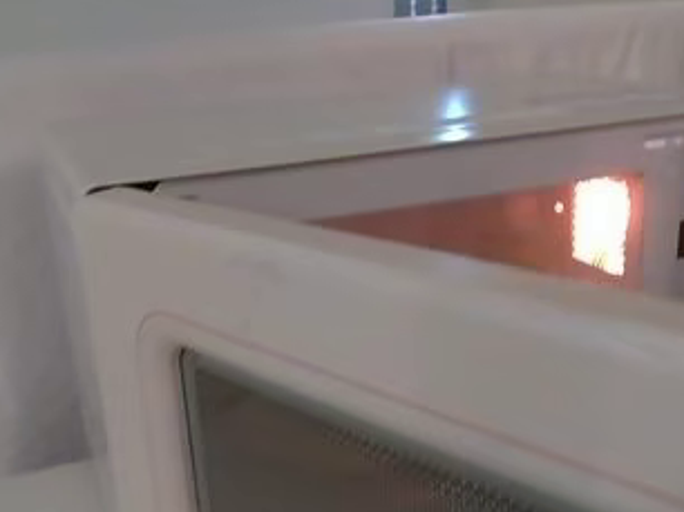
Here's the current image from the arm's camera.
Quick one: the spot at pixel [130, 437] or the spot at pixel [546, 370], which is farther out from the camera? spot at pixel [130, 437]
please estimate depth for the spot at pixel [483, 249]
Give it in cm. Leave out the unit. 48.7
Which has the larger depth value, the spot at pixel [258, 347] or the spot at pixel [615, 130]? spot at pixel [615, 130]
